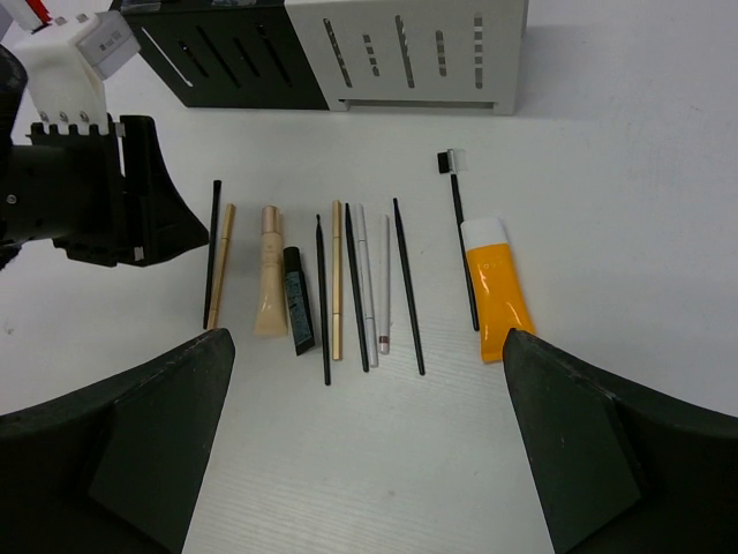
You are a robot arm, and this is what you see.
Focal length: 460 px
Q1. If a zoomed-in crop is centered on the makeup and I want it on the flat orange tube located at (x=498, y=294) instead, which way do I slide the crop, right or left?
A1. right

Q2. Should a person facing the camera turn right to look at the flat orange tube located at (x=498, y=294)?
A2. no

